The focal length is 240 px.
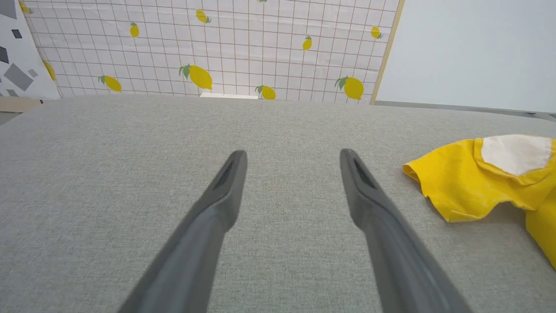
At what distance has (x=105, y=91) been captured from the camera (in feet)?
3.028

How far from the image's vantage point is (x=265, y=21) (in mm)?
772

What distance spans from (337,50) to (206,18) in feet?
1.514

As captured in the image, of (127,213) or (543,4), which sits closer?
(127,213)

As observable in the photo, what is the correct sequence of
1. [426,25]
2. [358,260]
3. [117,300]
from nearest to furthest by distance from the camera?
[117,300] < [358,260] < [426,25]

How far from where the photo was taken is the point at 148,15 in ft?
2.487

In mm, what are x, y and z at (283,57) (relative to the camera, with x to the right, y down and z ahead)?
(19, -360, 847)

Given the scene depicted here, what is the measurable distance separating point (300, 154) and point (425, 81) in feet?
3.634

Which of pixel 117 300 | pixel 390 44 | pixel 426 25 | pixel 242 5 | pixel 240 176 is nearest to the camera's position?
pixel 240 176

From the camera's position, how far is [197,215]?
2.84 inches

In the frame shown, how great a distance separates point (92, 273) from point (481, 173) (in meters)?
0.350

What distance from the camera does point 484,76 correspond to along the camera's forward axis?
107.1cm

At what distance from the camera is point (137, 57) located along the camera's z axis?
846mm

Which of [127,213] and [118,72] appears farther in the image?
[118,72]

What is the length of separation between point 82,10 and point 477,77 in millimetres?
1640

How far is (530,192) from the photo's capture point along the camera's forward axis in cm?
20.5

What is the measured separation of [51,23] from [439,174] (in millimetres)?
1171

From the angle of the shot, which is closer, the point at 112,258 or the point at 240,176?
the point at 240,176

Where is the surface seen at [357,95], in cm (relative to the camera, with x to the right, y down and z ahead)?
(31.7, -24.6, 93.8)

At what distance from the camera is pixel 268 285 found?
172mm

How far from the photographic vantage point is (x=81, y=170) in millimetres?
246

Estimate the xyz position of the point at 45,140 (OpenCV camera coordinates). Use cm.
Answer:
(-28.6, -1.9, 28.9)

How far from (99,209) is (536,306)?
356 millimetres
